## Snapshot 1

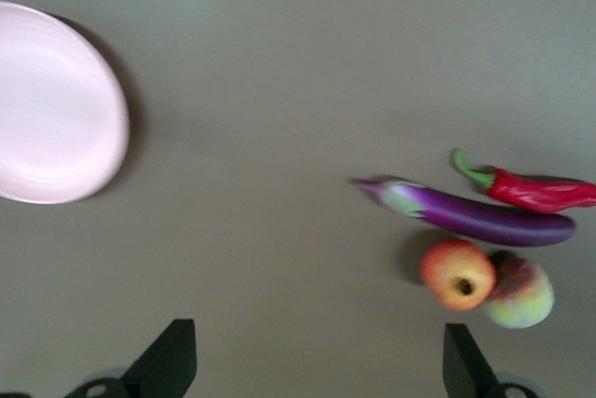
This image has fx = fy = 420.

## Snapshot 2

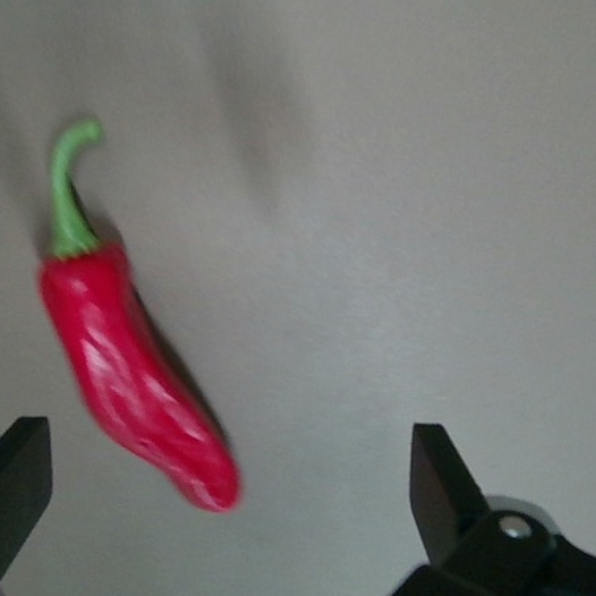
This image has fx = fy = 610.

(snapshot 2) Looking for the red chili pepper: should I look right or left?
Left.
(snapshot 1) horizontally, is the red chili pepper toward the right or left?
Right.
